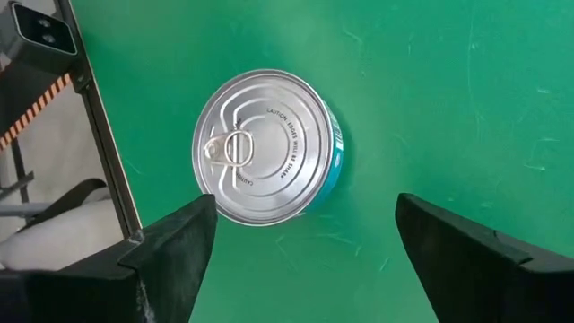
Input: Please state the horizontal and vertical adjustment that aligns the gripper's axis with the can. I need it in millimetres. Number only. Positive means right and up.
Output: (-21, 6)
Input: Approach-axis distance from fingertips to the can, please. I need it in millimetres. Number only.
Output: 62
